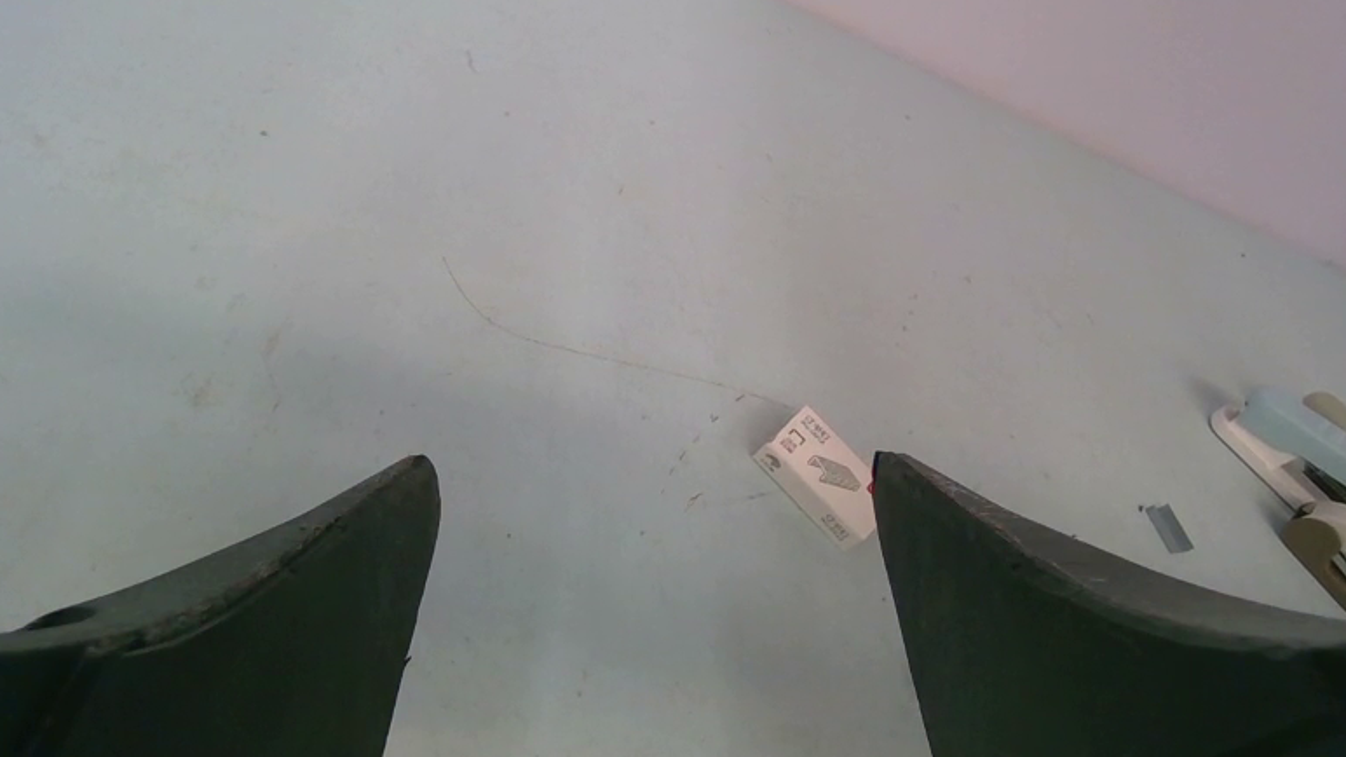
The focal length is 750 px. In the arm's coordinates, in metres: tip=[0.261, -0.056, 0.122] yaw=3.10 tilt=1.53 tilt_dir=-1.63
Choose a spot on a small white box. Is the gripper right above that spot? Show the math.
Small white box: at (815, 468)
Where the gripper would land: (516, 648)
Offset right in the picture ≈ 0.109 m
Offset up in the picture ≈ 0.080 m
Picture right, in the arm's axes = (cos(yaw), sin(yaw)) = (cos(3.10), sin(3.10)) = (-0.999, 0.042)
Picture up, in the arm's axes = (-sin(yaw), cos(yaw)) = (-0.042, -0.999)
Move = offset right · picture right + offset up · picture up = 0.109 · (-0.999, 0.042) + 0.080 · (-0.042, -0.999) = (-0.112, -0.075) m
New position = tip + move = (0.261, -0.056) + (-0.112, -0.075) = (0.149, -0.131) m
Distance to move = √((-0.112)² + (-0.075)²) = 0.135 m
Lined up (within 0.02 m)? 0.135 ≥ 0.02, so no
